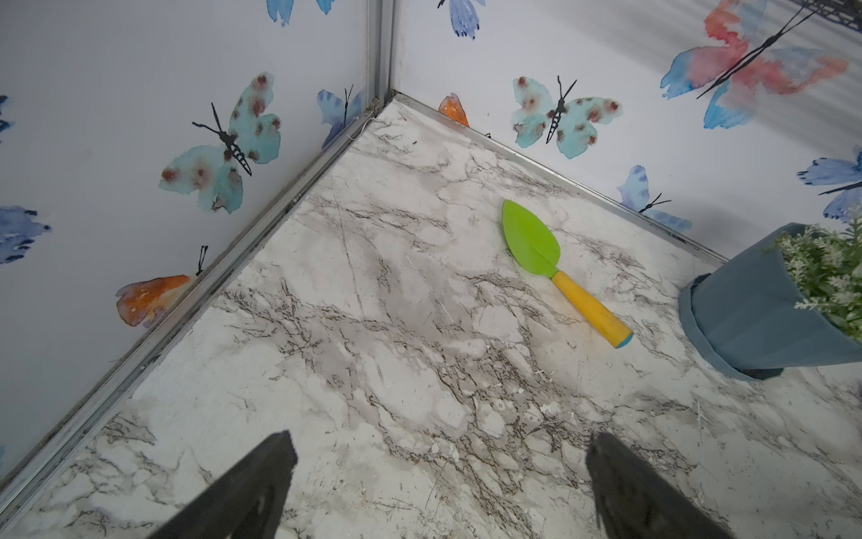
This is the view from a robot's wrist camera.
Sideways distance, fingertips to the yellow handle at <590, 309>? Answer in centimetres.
Right: 17.9cm
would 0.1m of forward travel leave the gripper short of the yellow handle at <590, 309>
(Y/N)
Y
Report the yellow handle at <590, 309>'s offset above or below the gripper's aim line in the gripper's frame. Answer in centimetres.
Down: 10.3cm
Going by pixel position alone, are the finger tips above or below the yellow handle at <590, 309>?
Below
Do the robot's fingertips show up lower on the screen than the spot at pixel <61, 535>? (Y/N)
N
